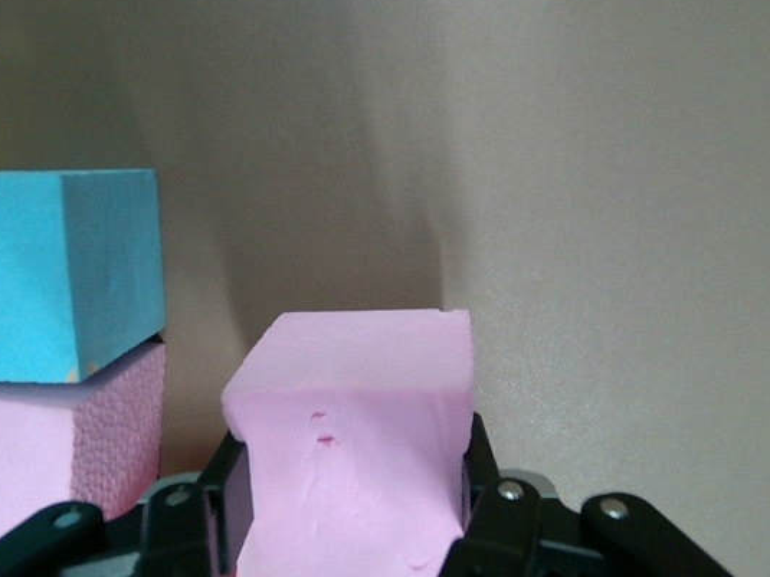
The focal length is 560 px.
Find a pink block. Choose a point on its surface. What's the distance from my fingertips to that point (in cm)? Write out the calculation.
Where the fingertips would meet: at (359, 436), depth ≈ 16.4 cm
Pink block: at (350, 405), depth ≈ 12.9 cm
Ahead = object depth - fingertip depth = 12.9 - 16.4 = -3.5 cm
Right of the fingertips ≈ 0.0 cm
Down from the fingertips ≈ -2.0 cm
Total distance = √(ahead² + right² + down²) = √((-3.5)² + 0.0² + (-2.0)²) = 4.0 cm
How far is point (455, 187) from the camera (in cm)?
20.7
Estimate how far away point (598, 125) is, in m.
0.203
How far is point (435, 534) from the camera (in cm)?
13.5
